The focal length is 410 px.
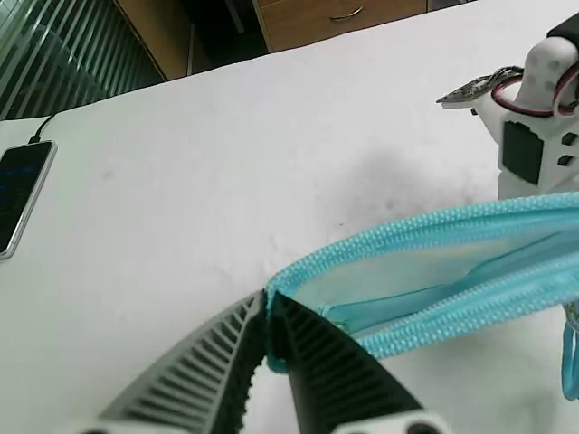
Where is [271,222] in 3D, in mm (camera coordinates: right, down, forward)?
(-8, 11, 392)

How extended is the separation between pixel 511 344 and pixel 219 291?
230mm

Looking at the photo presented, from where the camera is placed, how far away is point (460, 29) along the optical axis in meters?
0.461

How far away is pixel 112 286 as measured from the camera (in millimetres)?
399

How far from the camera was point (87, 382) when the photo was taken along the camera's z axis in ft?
1.162

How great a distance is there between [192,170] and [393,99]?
229 mm

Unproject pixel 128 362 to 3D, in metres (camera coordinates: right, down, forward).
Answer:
(-0.130, 0.129, 0.355)

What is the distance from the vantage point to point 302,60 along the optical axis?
1.663 ft

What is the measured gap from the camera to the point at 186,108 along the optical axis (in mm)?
516

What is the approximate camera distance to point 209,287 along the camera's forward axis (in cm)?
37.2

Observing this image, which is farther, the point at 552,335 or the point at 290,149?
the point at 290,149

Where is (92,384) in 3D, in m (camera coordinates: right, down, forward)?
(-0.159, 0.148, 0.352)

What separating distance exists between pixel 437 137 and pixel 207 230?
9.41 inches

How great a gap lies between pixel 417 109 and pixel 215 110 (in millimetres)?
233

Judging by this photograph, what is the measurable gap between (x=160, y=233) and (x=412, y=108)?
287 millimetres

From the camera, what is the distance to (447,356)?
0.293 m

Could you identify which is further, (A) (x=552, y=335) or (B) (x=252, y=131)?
(B) (x=252, y=131)

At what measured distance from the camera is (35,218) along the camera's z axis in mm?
479

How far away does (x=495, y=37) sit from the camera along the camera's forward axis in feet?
1.448

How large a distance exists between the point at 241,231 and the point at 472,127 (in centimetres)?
24.0

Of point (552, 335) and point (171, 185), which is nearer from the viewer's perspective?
point (552, 335)
